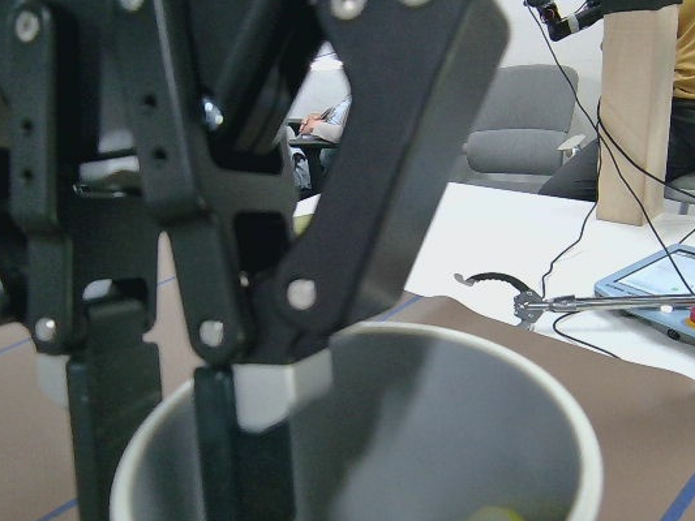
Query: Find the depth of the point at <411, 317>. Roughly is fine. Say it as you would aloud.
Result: thirty-one inches
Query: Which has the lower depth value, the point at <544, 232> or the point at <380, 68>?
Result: the point at <380, 68>
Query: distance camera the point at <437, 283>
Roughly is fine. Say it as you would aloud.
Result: forty-three inches
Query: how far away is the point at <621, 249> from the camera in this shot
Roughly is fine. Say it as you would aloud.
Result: forty-four inches
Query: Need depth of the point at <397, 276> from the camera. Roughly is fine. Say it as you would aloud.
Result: five inches
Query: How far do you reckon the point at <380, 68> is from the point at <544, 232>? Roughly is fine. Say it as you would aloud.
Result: forty-seven inches
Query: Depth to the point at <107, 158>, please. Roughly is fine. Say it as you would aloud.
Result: six inches
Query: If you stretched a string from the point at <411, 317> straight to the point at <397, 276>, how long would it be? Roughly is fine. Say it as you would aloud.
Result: twenty-six inches
